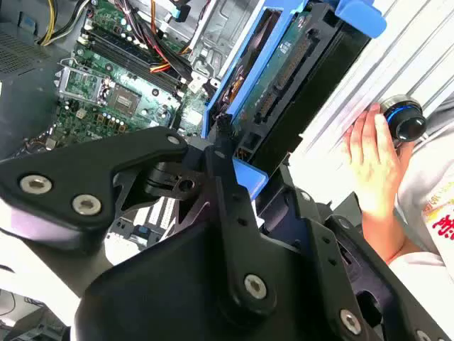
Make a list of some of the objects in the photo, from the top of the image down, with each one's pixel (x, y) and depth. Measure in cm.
- green computer motherboard: [100, 97]; 43.5 cm
- black round knob device: [406, 122]; 41.5 cm

